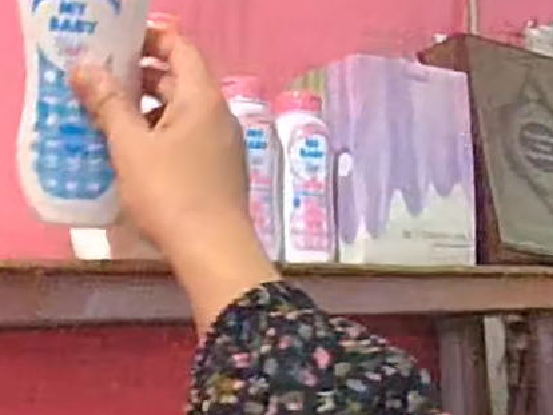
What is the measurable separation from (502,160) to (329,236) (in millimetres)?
214

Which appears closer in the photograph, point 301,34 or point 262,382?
point 262,382

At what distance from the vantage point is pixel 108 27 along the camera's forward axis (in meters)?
0.412

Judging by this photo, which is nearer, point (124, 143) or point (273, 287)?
point (273, 287)

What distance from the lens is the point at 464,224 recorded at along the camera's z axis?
0.624 m

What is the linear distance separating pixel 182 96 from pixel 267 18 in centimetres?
46.8

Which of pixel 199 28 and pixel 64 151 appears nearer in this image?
pixel 64 151

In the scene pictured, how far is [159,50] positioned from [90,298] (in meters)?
0.168

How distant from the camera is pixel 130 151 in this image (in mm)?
386

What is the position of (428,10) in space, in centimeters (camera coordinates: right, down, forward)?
(17.4, -22.6, 96.4)

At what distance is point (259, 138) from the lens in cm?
54.0

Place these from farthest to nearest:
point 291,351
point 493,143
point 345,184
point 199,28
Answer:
point 199,28, point 493,143, point 345,184, point 291,351

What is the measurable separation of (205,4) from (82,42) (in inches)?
16.90

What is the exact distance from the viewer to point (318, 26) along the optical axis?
855 mm

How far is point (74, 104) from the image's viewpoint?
16.76 inches

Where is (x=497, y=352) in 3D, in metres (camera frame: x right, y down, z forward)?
(0.228, 0.150, 0.859)

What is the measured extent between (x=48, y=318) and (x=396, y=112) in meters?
0.279

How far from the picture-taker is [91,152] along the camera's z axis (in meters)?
0.429

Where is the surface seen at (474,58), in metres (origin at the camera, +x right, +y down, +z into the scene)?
(0.179, -0.135, 0.756)

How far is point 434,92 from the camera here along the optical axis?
2.062ft

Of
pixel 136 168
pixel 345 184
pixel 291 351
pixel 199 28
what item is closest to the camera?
pixel 291 351

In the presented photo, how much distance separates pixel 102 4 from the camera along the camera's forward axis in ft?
1.339

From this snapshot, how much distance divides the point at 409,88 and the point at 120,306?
0.264 metres
